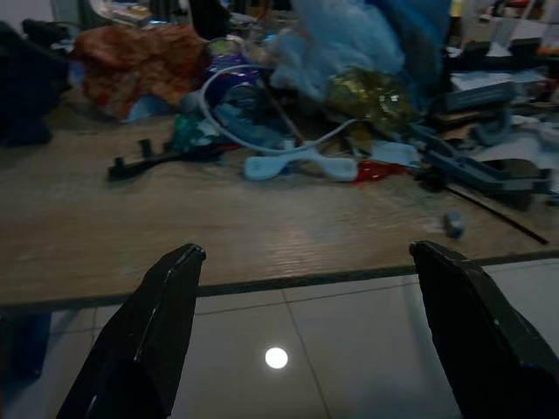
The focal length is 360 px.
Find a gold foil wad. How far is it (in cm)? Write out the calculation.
Location: (371, 96)
Edges: (333, 78), (413, 117)
Apparent size = sqrt((413 - 333)^2 + (117 - 78)^2) = 89 px
True size ≈ 10.6 cm
Distance = focal length * true size / apparent size = 360 * 10.6 / 89 = 42.9 cm
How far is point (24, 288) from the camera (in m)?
0.218
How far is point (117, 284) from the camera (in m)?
0.223
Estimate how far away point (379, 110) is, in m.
0.396
